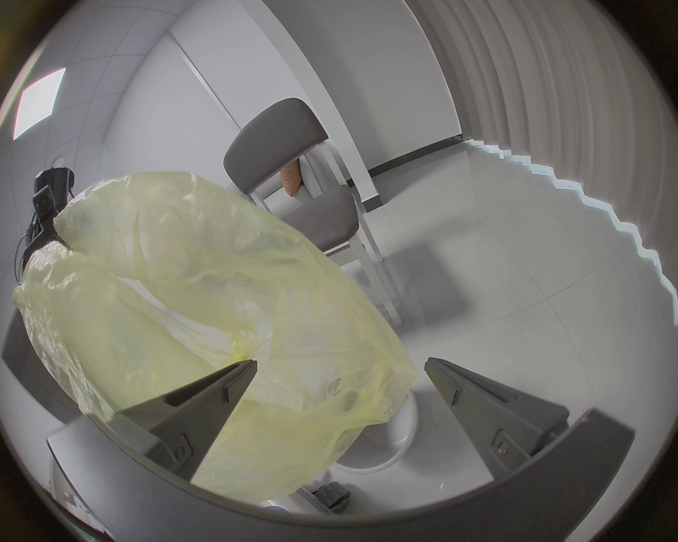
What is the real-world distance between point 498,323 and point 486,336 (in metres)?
0.060

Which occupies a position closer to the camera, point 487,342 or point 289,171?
point 487,342

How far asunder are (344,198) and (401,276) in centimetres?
44.4

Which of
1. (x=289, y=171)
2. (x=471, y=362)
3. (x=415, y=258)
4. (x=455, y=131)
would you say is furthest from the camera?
(x=455, y=131)

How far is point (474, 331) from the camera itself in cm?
47.6

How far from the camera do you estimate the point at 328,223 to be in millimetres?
420

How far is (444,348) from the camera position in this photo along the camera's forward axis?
1.634ft

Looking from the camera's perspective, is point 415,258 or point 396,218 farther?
point 396,218

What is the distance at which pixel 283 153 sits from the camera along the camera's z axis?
55.3 cm

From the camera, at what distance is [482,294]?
1.749 ft

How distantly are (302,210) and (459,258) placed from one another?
2.150ft

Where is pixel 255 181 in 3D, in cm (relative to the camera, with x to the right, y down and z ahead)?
(-31.8, -34.3, 61.6)

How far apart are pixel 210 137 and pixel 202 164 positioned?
345 millimetres

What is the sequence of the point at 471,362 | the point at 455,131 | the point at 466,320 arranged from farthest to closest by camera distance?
the point at 455,131
the point at 466,320
the point at 471,362

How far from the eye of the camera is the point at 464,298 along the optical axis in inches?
22.12

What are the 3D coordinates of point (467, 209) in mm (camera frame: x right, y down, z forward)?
(687, -335, 830)

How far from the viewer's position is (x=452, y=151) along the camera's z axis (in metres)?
1.378

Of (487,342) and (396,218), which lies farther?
(396,218)

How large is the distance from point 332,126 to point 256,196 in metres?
0.699

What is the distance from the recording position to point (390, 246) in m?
0.944

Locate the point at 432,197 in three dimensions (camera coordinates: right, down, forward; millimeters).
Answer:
(602, -484, 1055)

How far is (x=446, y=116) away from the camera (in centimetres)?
127.8

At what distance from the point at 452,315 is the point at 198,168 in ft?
8.886
